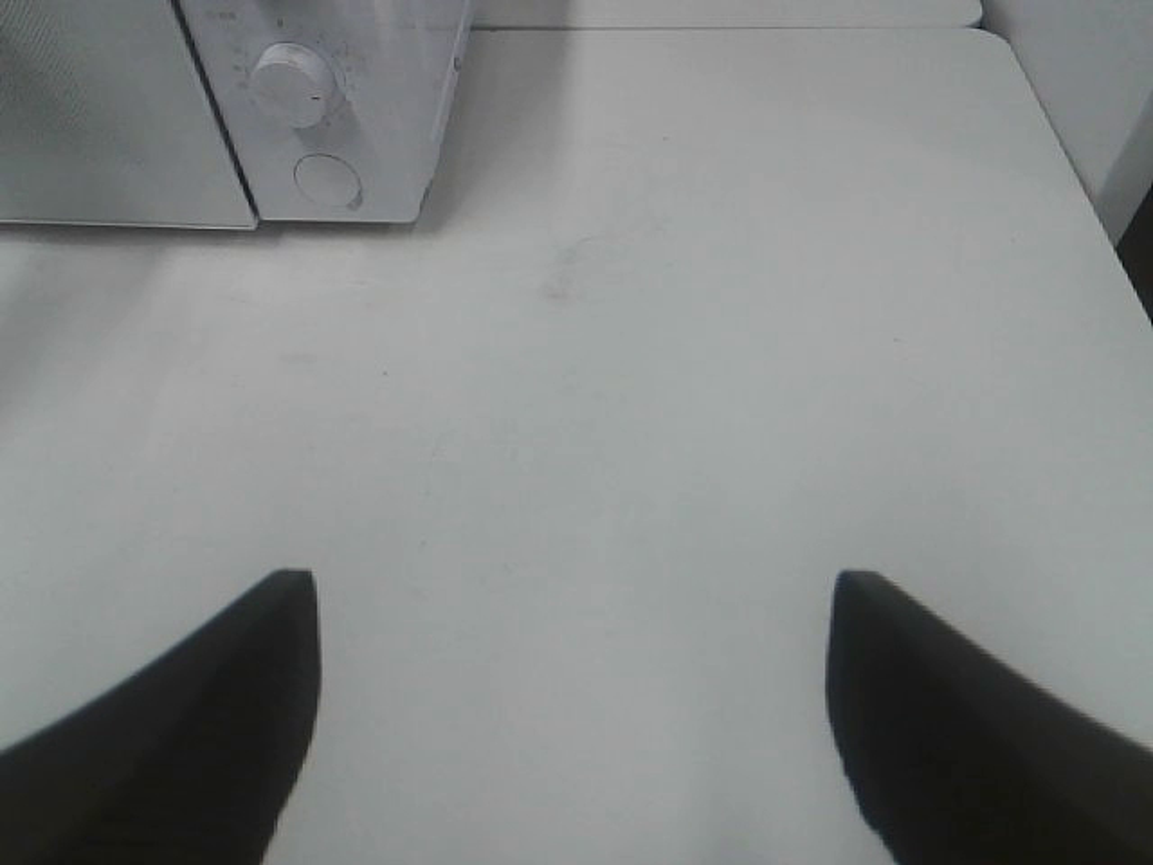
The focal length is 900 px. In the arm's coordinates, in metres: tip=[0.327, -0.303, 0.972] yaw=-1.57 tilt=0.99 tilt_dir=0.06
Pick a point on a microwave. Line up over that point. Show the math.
Microwave: pixel (341, 109)
Where the gripper would land: below the image
Error right in the image: about -0.128 m
Error up in the image: about 0.345 m
Image right, in the arm's axes = (cos(yaw), sin(yaw)) = (cos(-1.57), sin(-1.57)) = (0.001, -1.000)
Image up, in the arm's axes = (-sin(yaw), cos(yaw)) = (1.000, 0.001)
Move = error right * image right + error up * image up = -0.128 * (0.001, -1.000) + 0.345 * (1.000, 0.001) = (0.345, 0.128) m
Target = tip + move = (0.327, -0.303) + (0.345, 0.128) = (0.672, -0.175) m
Distance to move = sqrt(0.345^2 + 0.128^2) = 0.368 m
Lined up to begin with (within 0.02 m)? 0.368 >= 0.02, so no
